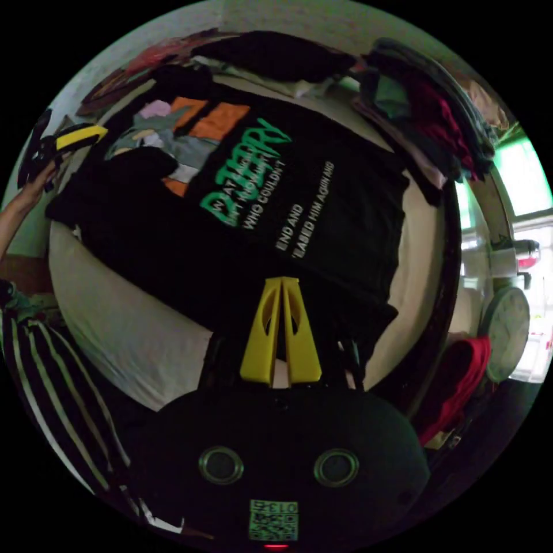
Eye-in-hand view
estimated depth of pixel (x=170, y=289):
18.2 cm
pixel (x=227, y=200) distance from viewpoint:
19.5 cm
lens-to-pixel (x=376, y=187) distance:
23.5 cm
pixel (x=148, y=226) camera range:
17.5 cm
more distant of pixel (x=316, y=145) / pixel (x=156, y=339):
Pixel (x=316, y=145)
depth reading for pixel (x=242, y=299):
19.7 cm
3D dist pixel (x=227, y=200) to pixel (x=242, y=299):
13.2 cm
